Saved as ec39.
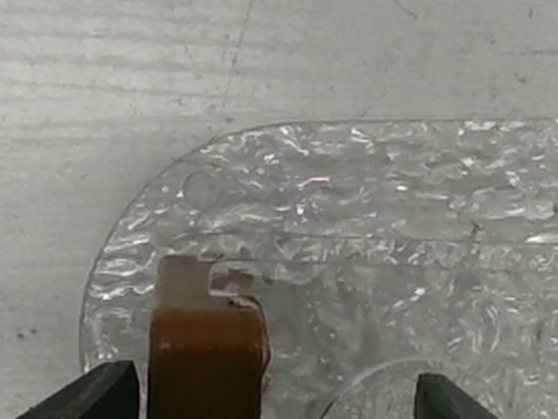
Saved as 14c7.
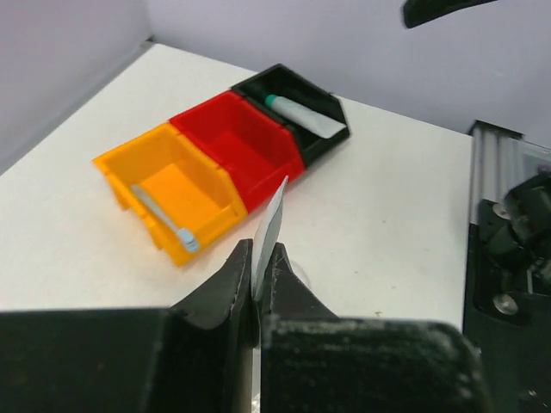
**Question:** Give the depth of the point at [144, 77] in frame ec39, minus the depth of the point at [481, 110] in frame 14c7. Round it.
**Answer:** -44 cm

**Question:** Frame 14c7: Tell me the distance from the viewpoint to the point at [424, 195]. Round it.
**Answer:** approx. 56 cm

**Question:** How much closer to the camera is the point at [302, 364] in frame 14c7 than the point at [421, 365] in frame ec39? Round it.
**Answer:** 19 cm

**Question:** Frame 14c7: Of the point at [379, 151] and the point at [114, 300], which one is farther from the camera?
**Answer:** the point at [379, 151]

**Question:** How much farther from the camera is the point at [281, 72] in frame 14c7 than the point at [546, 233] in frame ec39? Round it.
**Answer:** 39 cm

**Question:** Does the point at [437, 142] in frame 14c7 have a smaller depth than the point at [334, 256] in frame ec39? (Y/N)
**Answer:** N

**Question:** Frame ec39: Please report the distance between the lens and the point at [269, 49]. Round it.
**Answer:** approx. 21 cm

